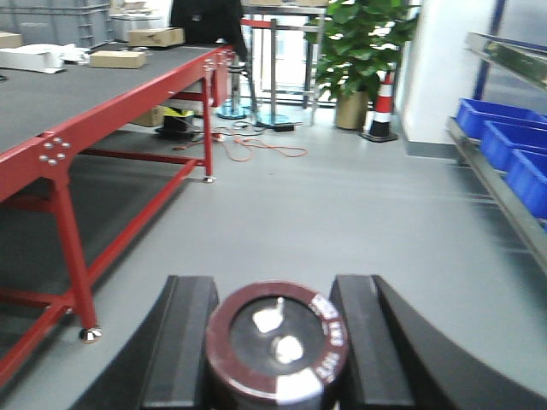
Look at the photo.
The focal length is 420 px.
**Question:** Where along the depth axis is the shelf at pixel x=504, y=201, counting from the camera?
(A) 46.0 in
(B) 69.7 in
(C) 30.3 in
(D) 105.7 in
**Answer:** (B) 69.7 in

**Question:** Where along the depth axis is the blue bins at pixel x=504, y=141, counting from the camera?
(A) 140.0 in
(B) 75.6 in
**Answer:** (B) 75.6 in

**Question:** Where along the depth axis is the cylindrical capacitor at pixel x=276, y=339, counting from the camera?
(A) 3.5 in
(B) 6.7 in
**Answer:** (A) 3.5 in

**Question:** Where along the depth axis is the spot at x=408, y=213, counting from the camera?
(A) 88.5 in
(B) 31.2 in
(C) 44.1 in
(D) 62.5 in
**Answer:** (A) 88.5 in

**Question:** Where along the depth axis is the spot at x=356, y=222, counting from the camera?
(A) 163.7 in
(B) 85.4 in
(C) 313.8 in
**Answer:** (B) 85.4 in

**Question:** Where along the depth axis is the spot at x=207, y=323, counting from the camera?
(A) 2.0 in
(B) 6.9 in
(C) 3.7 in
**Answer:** (C) 3.7 in

